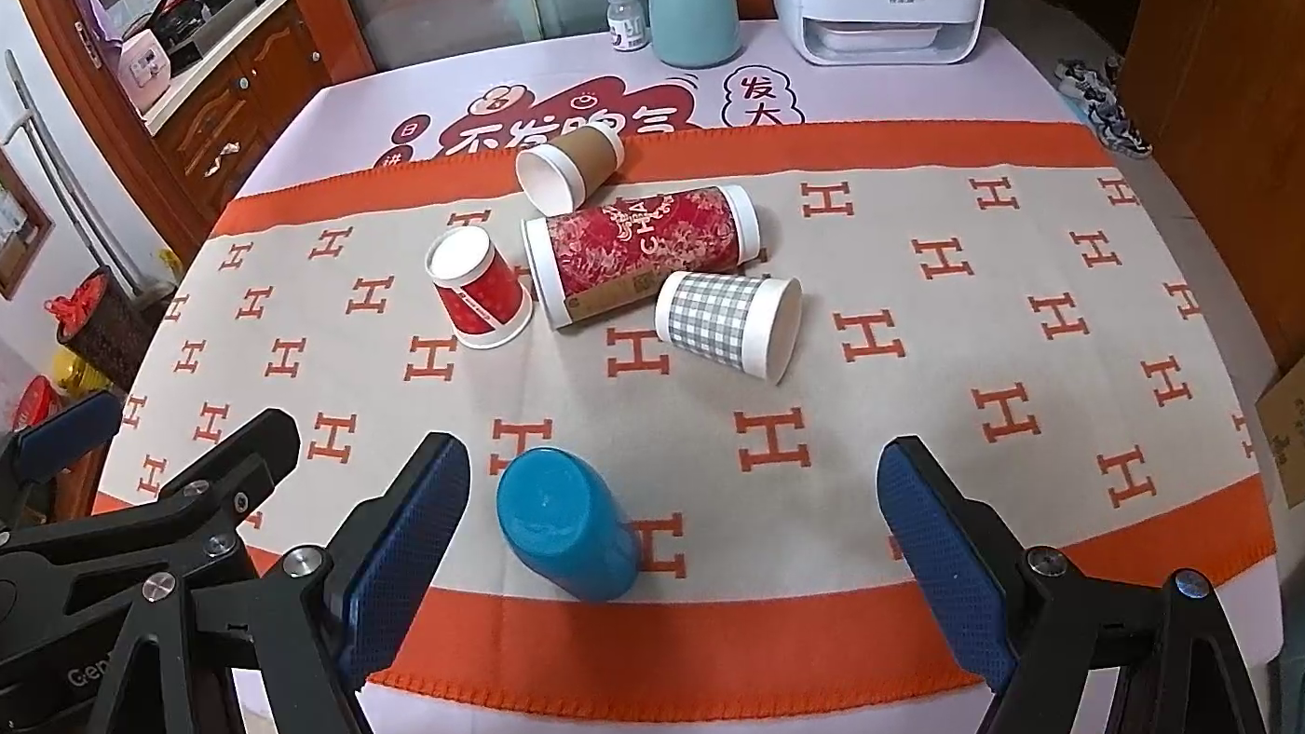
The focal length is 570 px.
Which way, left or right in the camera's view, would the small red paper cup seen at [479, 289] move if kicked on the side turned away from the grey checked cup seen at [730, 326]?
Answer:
right
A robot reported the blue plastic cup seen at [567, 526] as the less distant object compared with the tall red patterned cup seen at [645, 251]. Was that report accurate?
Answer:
yes
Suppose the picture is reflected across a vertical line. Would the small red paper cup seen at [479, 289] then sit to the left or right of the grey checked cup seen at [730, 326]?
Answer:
right
